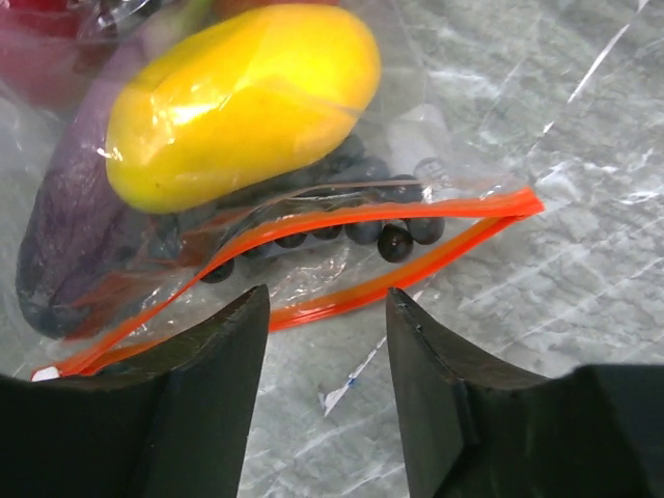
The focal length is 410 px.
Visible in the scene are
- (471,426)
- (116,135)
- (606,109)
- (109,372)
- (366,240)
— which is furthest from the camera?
(606,109)

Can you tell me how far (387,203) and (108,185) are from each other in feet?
0.36

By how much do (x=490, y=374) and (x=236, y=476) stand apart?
73 millimetres

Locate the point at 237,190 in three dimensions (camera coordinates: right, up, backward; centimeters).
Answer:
(-4.1, 2.3, -16.4)

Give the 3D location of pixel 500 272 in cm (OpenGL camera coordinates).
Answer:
(8.7, -1.4, -22.2)

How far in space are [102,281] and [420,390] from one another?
15.0cm

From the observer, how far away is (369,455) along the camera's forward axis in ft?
0.69

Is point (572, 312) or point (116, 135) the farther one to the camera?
point (572, 312)

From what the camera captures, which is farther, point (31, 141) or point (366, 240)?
point (31, 141)

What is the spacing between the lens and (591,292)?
220mm

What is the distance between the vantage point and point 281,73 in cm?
14.7

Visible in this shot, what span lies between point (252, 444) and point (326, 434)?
3.9 cm

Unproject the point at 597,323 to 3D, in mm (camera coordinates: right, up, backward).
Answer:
(138, -41, -217)

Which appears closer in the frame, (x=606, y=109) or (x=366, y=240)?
(x=366, y=240)

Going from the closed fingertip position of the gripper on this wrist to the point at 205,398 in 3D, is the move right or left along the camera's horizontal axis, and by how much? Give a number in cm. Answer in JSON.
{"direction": "left", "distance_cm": 2.2}

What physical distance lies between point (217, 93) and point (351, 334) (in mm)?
135

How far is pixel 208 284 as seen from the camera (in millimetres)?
223

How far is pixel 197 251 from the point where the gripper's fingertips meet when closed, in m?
0.06

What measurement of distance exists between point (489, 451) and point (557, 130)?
22.8 centimetres

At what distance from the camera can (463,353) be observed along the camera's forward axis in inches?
3.38

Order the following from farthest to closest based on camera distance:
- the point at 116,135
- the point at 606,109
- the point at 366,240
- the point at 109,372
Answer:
the point at 606,109 → the point at 366,240 → the point at 116,135 → the point at 109,372

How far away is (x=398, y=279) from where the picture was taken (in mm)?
218

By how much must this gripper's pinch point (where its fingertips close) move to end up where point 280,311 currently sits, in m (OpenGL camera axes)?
(-0.027, -0.016, -0.071)

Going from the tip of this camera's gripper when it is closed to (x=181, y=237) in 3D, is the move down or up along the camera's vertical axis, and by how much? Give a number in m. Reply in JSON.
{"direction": "up", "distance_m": 0.023}

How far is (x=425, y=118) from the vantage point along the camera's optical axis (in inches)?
9.24

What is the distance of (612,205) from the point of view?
226 mm

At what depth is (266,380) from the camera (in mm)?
216
